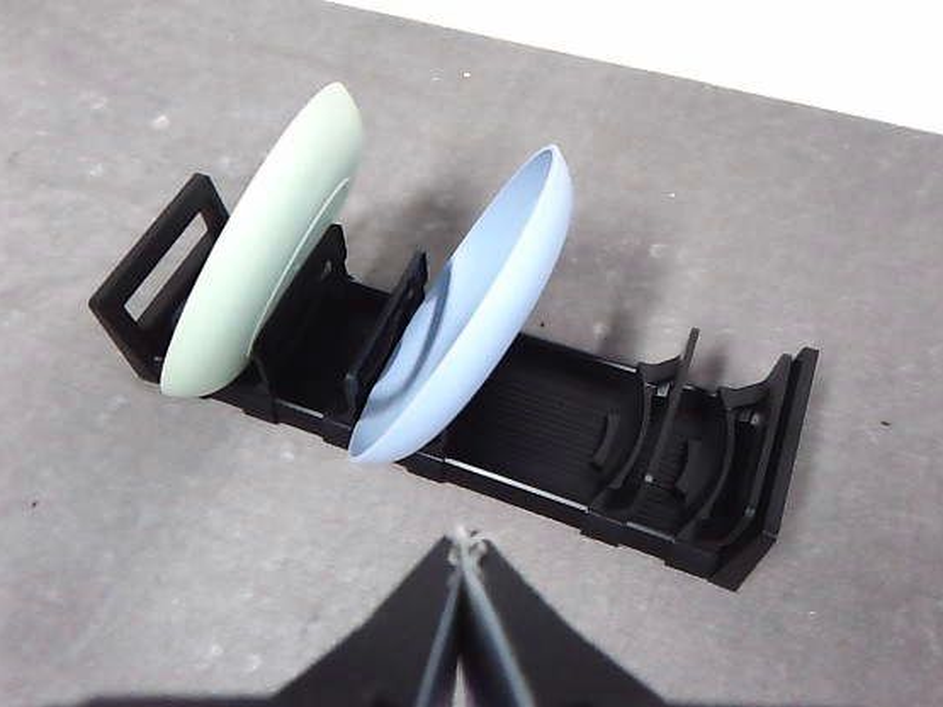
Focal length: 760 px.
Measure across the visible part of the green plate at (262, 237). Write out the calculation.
Physical size ≈ 17.8 cm
Opposite edges: (173, 395), (354, 101)
Size in the image = √((354 − 173)² + (395 − 101)²) = 345 px
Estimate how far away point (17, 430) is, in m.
0.492
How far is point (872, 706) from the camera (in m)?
0.396
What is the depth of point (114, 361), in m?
0.518
